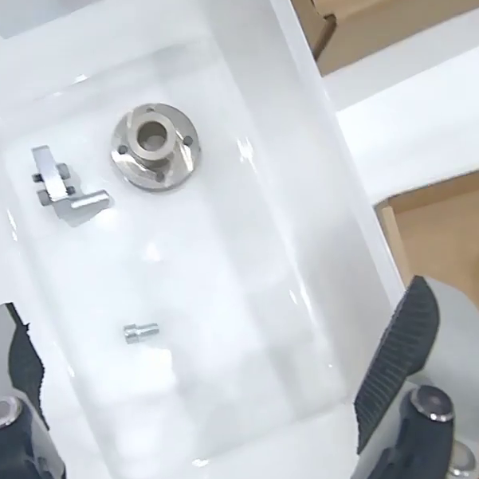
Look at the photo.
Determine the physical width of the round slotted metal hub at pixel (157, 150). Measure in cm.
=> Edge to edge, the round slotted metal hub at pixel (157, 150) spans 5.6 centimetres.
